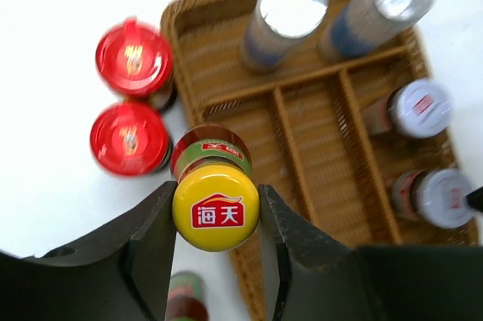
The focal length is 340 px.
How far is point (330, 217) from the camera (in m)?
0.439
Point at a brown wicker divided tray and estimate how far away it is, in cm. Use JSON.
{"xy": [295, 115], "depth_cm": 44.1}
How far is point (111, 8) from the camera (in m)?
0.425
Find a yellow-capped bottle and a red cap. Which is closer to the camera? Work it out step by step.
Yellow-capped bottle: pixel (216, 199), depth ≈ 12.5 cm
Red cap: pixel (130, 137), depth ≈ 28.9 cm
Depths: 12.5 < 28.9
Closer: yellow-capped bottle
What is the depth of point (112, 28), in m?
0.292
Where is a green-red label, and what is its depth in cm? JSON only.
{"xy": [211, 147], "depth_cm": 16.6}
